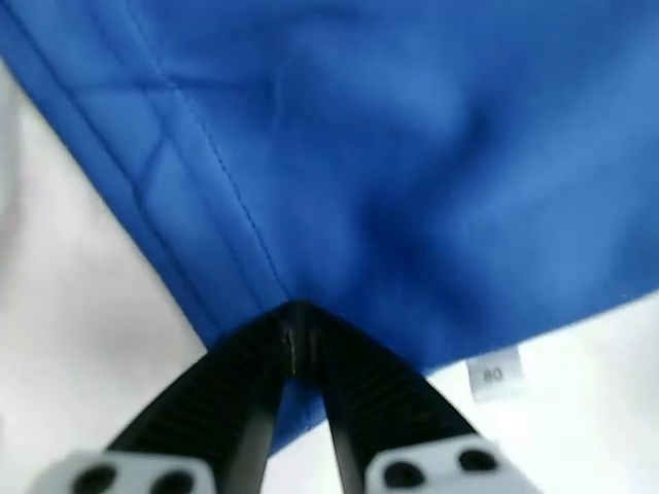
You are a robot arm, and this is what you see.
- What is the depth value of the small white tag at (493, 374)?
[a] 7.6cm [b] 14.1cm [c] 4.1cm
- b
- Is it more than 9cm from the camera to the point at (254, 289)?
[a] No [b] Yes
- b
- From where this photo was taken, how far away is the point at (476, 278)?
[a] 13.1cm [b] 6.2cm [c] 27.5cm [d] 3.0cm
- a
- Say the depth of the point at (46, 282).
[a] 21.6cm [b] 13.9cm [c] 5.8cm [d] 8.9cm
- b
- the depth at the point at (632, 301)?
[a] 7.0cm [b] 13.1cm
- b
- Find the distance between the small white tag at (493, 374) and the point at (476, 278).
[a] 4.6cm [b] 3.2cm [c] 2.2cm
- b
